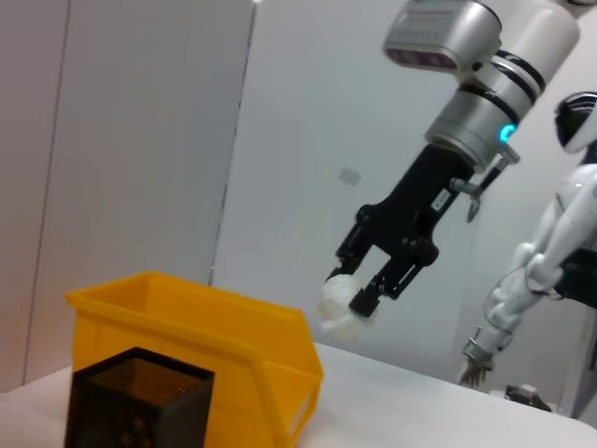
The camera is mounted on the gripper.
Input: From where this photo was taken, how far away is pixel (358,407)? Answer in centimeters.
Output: Seen from the camera, pixel (358,407) lies at a depth of 67.1 cm.
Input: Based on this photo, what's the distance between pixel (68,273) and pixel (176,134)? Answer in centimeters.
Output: The distance separating pixel (68,273) and pixel (176,134) is roughly 23.9 cm.
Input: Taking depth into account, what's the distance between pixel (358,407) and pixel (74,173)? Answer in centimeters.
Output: The Euclidean distance from pixel (358,407) to pixel (74,173) measures 41.0 cm.
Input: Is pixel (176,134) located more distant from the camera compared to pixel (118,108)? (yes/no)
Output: Yes
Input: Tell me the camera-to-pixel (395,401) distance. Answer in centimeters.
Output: From the viewpoint of this photo, pixel (395,401) is 70.5 cm away.
